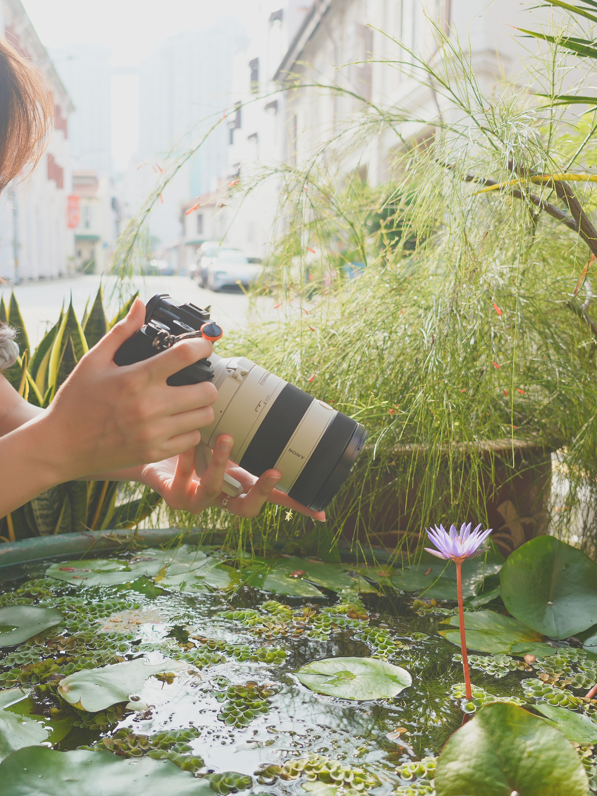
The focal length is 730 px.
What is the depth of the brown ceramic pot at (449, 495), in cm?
108.8
